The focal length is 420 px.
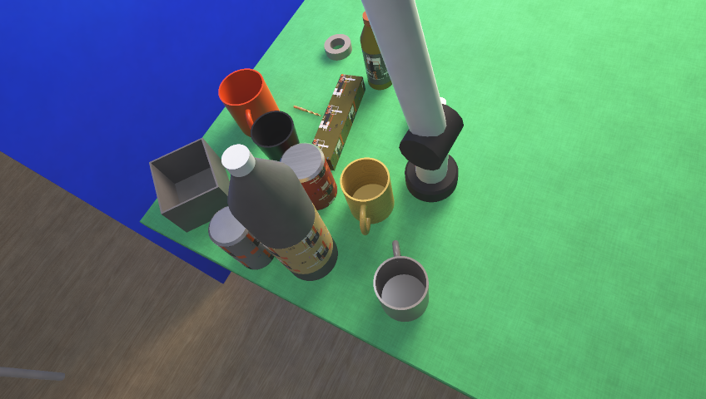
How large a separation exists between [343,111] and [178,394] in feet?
4.10

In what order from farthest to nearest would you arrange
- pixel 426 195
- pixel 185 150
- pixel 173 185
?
pixel 173 185, pixel 185 150, pixel 426 195

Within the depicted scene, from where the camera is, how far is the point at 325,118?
775mm

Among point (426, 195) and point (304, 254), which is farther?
point (426, 195)

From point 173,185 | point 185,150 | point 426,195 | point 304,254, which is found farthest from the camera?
point 173,185

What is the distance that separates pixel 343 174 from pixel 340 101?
194mm

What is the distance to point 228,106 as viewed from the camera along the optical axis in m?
0.75

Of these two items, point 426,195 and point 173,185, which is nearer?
point 426,195

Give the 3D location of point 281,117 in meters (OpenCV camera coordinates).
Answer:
(-0.122, -0.141, 0.715)

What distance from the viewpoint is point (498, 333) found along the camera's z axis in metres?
0.60

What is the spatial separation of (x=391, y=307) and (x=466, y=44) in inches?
22.64

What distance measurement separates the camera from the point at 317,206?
71.7 centimetres

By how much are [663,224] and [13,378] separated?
2119 mm

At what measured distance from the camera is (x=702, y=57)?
74.3 centimetres

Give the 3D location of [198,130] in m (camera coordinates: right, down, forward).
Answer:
(-0.451, -0.203, 1.217)

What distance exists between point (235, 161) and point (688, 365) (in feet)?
2.05

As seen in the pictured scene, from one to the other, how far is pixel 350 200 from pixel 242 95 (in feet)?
1.16

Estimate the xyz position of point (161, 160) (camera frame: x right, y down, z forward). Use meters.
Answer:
(-0.343, -0.069, 0.747)

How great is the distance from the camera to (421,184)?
0.68m

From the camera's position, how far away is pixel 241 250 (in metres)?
0.62

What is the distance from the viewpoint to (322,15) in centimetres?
95.9

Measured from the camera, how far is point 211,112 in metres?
1.24
